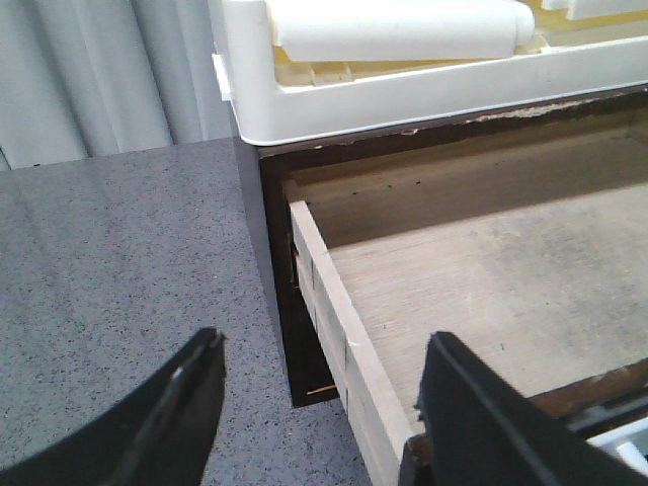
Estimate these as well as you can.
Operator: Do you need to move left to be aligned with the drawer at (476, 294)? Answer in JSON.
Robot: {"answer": false}
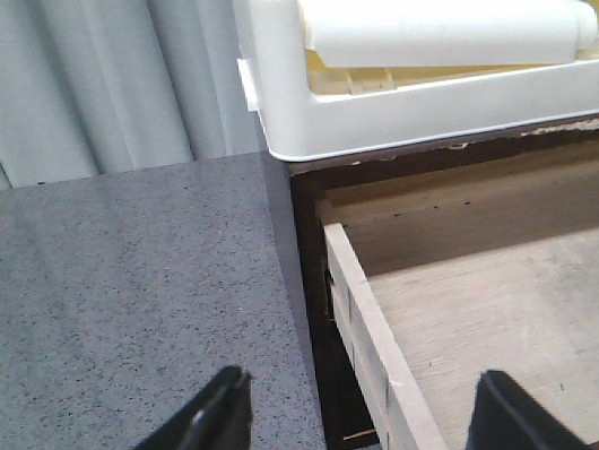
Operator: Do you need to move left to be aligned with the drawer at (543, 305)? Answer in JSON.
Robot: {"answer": false}
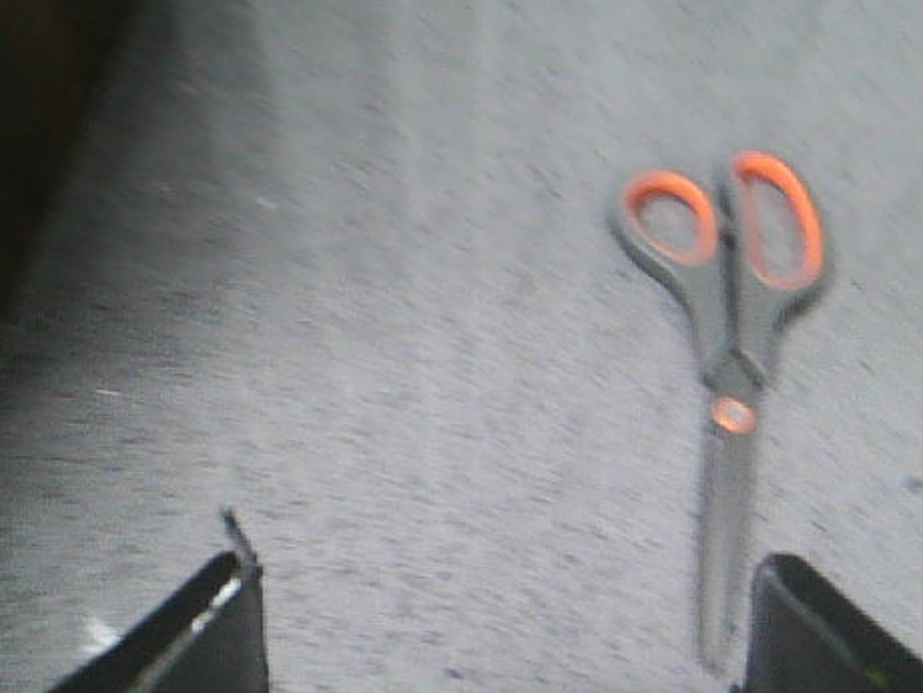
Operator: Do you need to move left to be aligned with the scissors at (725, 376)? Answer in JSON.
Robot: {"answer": false}
